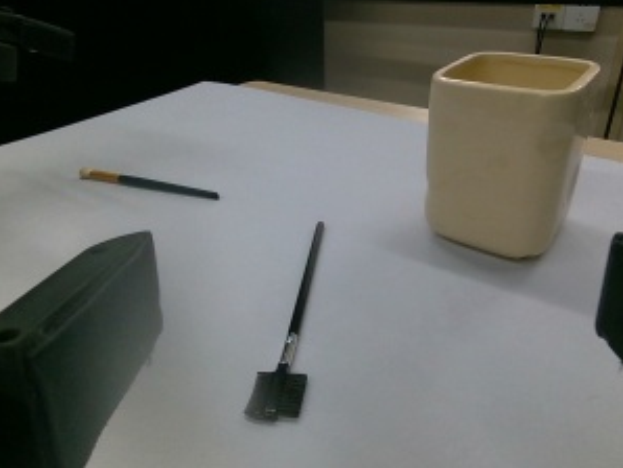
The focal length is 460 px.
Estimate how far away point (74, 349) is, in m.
0.06
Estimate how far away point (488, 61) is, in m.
0.31
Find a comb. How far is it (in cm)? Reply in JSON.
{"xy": [297, 314], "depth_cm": 25.4}
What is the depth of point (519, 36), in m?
1.38
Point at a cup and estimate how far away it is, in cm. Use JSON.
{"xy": [509, 149], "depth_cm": 24.8}
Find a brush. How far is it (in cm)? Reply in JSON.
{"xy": [145, 186], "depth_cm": 40.9}
